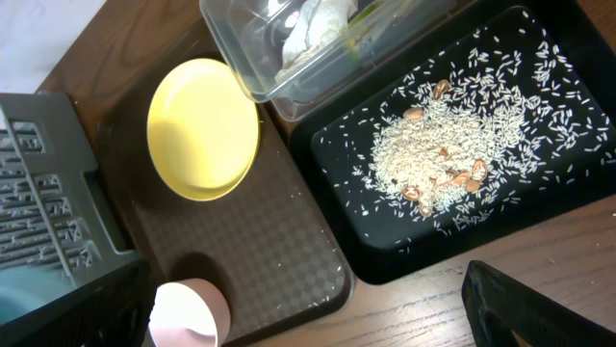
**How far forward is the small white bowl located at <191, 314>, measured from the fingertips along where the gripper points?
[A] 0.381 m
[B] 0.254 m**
[B]

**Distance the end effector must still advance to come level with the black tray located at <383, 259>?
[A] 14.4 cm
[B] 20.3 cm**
[B]

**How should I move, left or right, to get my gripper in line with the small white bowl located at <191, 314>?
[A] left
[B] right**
[A]

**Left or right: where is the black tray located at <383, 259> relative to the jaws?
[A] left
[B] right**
[B]

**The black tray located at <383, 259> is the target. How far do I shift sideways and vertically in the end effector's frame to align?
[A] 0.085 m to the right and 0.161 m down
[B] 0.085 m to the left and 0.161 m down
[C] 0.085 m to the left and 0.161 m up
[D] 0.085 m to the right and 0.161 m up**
[A]

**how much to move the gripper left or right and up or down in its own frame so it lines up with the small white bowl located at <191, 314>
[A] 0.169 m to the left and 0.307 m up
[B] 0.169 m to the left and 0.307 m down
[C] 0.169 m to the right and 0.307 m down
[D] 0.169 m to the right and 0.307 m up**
[B]

